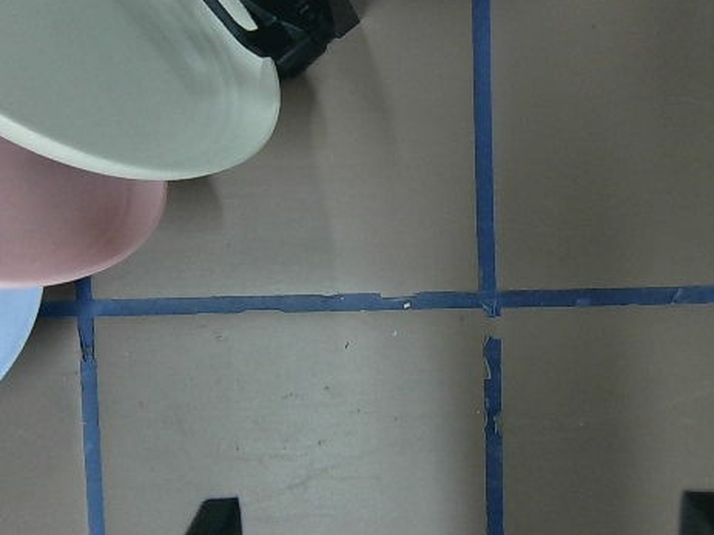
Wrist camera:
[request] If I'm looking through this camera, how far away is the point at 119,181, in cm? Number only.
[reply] 38.0
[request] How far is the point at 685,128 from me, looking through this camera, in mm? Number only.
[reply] 388
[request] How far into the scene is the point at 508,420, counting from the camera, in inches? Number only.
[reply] 16.3
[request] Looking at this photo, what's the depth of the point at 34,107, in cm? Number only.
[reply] 27.9
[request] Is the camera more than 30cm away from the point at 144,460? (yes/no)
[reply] Yes.
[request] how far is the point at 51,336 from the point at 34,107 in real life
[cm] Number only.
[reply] 20.2
